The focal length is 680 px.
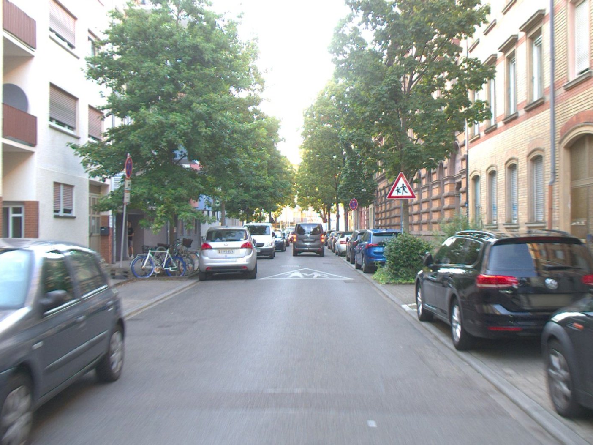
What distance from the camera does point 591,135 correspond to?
52.3ft

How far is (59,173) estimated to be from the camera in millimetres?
22890

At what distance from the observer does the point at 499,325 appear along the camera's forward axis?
7.66 m

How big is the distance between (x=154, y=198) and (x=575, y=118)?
12.2m

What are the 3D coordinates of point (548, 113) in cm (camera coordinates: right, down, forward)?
(704, -292, 1875)

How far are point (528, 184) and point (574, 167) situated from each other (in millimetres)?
3302

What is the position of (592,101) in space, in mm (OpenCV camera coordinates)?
(7012, -2724, 15830)

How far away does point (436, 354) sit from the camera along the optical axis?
8.53m

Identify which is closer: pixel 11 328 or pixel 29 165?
pixel 11 328

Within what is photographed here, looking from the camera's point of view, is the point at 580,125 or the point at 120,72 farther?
the point at 120,72

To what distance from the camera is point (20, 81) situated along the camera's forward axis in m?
21.0

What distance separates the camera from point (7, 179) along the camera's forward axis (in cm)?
2100

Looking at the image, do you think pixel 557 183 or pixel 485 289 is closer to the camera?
pixel 485 289

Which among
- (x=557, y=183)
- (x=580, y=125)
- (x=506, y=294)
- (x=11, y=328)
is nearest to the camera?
(x=11, y=328)

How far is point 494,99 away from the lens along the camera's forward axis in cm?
2512

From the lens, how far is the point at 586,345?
489 cm

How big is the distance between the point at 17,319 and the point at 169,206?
52.5ft

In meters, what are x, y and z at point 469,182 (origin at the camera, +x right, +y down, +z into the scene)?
(7.16, -1.56, 27.83)

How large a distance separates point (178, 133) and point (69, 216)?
623 centimetres

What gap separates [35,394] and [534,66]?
18.8m

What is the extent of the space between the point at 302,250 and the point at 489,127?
16.3 m

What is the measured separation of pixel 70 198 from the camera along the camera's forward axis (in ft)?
78.9

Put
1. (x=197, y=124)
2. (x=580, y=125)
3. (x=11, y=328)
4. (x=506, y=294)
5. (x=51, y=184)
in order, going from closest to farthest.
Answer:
(x=11, y=328) → (x=506, y=294) → (x=580, y=125) → (x=197, y=124) → (x=51, y=184)
